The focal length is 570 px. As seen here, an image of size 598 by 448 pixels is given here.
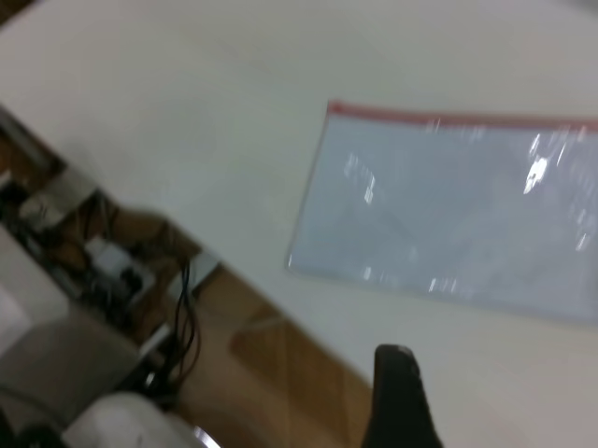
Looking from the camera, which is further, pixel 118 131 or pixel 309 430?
pixel 309 430

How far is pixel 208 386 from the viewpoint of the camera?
1.451 metres

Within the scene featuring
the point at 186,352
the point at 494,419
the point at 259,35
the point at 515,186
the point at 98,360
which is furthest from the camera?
the point at 186,352

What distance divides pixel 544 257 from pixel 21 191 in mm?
1645

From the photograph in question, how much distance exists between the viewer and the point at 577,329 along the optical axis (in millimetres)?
545

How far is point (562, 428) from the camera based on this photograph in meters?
0.505

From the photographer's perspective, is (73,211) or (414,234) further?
(73,211)

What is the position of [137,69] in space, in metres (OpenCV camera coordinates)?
(-0.218, -0.223, 0.799)

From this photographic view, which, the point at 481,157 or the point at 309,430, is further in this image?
the point at 309,430

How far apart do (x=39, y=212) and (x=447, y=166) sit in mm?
1461

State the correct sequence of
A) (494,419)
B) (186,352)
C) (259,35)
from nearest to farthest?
(494,419)
(259,35)
(186,352)

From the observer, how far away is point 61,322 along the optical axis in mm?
1033

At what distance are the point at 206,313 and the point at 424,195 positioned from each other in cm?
102.1

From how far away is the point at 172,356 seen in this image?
1498mm

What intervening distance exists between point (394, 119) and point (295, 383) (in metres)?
0.904

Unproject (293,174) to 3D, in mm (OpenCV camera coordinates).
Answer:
(0, -66, 681)

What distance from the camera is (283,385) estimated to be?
1424mm

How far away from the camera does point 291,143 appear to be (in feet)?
2.307

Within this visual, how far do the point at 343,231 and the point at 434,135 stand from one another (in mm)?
163

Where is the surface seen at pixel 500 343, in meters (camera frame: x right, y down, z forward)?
(0.198, 0.110, 0.549)

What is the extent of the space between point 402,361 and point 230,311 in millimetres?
1449

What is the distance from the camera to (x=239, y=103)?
745 mm

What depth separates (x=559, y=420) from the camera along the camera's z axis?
0.509 metres
